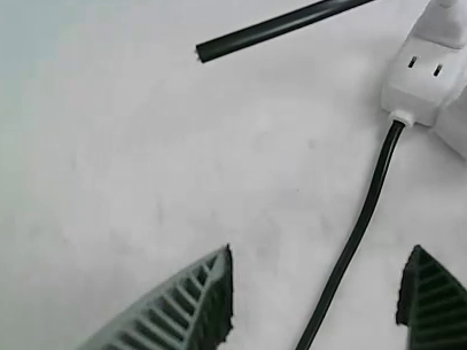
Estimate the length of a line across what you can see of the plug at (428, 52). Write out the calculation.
Actual size ≈ 3.1 cm
Endpoints: (406, 39), (462, 72)
Apparent size = √((462 - 406)² + (72 - 39)²) = 65 px
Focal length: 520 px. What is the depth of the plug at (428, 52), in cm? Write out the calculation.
Distance = focal length × actual size / apparent size = 520 × 3.1 / 65 = 24.8 cm
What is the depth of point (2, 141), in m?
0.279
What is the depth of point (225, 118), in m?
0.269
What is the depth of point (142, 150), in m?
0.265
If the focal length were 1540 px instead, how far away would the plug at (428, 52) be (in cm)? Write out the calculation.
Distance = focal length × actual size / apparent size = 1540 × 3.1 / 65 = 73.4 cm
